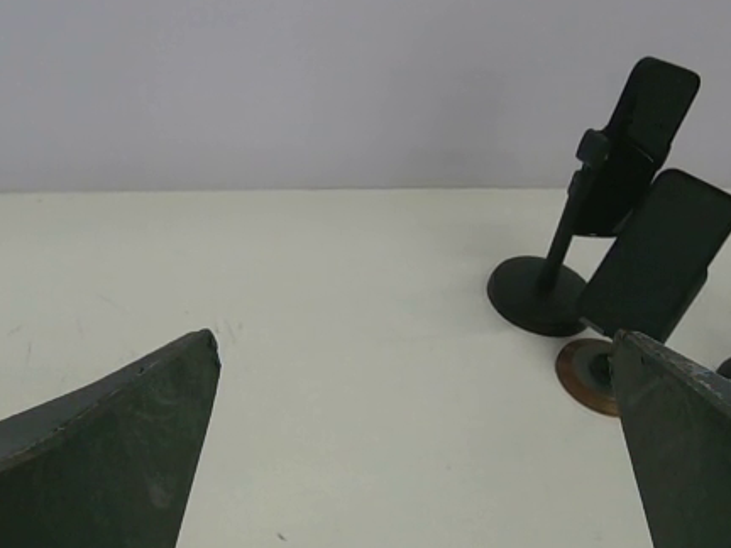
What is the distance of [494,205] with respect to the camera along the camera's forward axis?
2.672 feet

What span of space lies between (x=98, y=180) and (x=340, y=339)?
0.337 meters

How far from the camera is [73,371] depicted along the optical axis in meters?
0.544

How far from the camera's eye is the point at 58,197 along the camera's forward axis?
2.378ft

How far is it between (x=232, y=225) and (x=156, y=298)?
0.438 feet

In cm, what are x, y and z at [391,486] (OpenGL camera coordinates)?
(2.0, -15.6, -48.9)

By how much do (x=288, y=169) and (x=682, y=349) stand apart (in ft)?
1.544

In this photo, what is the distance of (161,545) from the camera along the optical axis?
121 millimetres

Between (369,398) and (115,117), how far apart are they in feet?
1.294

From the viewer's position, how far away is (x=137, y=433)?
11.1 cm

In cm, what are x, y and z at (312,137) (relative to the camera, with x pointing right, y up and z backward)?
(-5.9, 15.3, -75.6)

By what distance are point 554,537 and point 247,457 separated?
230 millimetres

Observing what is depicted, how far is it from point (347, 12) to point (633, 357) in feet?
2.018

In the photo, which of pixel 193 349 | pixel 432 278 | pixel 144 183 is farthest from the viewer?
pixel 144 183

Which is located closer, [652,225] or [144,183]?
[652,225]

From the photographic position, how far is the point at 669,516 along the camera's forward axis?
0.112 meters

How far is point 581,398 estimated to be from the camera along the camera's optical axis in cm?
57.3

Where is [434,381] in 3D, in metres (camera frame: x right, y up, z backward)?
(0.060, -0.093, -0.576)

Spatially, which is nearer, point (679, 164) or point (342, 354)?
point (342, 354)

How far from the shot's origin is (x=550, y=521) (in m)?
0.479

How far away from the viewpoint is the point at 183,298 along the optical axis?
2.042 ft

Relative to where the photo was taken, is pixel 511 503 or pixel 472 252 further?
pixel 472 252

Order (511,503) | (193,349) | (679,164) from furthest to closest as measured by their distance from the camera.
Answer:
(679,164) > (511,503) > (193,349)
